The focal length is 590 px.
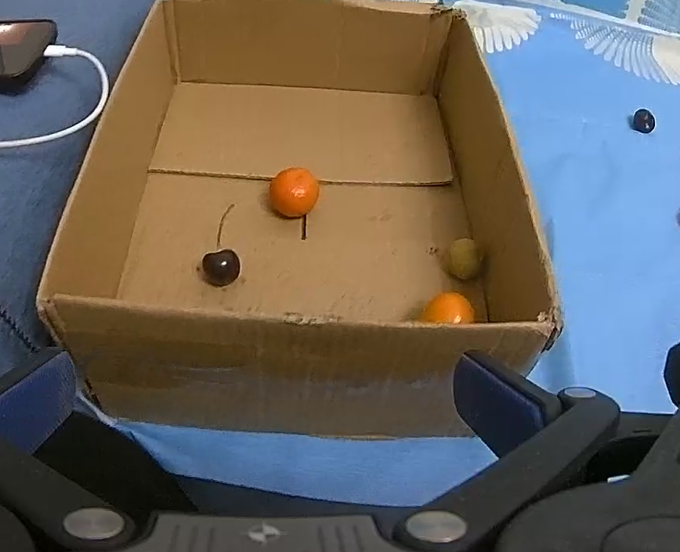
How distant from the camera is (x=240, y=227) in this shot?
1.455 feet

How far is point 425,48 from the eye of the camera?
1.678ft

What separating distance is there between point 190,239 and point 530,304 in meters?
0.25

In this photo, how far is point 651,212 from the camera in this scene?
51.9 centimetres

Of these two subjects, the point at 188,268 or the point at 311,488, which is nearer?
the point at 311,488

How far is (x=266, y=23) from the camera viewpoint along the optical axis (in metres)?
0.49

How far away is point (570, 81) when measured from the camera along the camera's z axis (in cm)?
63.3

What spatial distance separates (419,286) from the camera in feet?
1.38

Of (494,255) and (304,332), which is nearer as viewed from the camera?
(304,332)

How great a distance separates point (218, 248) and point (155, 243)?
48 millimetres

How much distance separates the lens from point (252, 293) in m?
0.41

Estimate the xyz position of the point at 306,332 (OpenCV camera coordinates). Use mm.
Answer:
(-16, 28, 285)

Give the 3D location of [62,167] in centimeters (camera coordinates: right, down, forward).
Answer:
(-17.7, -6.8, 33.8)

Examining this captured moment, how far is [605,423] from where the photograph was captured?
9.0 cm

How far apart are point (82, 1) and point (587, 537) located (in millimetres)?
512

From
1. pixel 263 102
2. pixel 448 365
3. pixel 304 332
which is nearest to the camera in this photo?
pixel 304 332

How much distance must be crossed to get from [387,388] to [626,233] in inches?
12.32

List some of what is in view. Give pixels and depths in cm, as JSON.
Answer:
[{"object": "dark berry", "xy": [643, 120], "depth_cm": 57.9}, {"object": "greenish fruit", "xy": [465, 257], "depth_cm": 41.2}, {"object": "open cardboard box", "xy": [285, 365], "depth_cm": 30.9}, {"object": "dark cherry", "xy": [220, 268], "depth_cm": 39.5}]
